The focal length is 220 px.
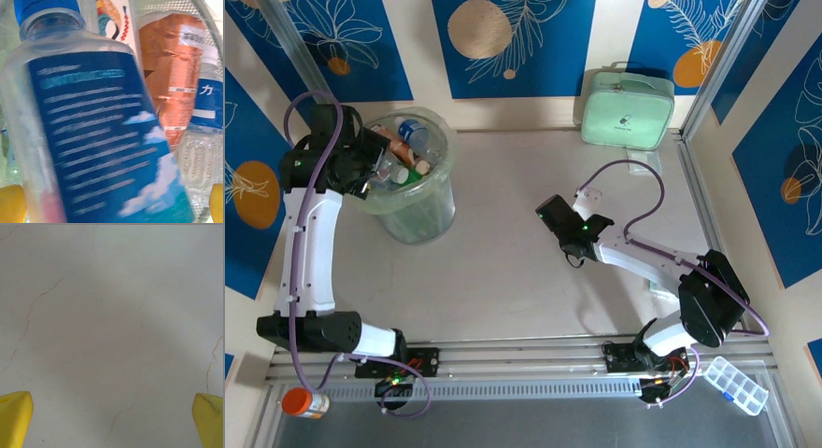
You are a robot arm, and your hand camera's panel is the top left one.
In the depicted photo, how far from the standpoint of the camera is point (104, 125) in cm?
7.8

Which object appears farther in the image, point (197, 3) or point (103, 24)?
point (197, 3)

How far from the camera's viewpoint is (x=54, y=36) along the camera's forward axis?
3.43 inches

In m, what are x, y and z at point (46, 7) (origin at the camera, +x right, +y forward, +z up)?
(-0.028, 0.094, 0.045)

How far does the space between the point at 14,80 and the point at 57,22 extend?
0.04 metres

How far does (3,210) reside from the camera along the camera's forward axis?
7.7 centimetres

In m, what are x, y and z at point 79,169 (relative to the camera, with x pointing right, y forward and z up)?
(-0.011, 0.072, -0.019)

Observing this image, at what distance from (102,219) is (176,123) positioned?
110 millimetres

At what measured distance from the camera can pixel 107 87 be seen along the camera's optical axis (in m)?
0.08

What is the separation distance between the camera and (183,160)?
195mm

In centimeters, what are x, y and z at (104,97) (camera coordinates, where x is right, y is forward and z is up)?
(-0.3, 8.0, 0.5)

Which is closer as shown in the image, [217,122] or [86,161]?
[86,161]

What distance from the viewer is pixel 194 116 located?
19.5cm

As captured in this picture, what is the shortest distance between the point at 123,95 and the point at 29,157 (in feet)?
0.14

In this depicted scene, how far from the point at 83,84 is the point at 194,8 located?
0.20 metres

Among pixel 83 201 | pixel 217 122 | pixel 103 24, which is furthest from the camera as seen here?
pixel 217 122

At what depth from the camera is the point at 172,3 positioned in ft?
0.72

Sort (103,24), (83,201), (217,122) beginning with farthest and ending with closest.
(217,122), (103,24), (83,201)

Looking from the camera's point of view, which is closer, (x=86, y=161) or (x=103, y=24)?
(x=86, y=161)

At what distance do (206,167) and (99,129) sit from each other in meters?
0.16

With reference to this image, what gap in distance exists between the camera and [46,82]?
0.249 ft

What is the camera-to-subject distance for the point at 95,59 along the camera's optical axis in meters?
0.08
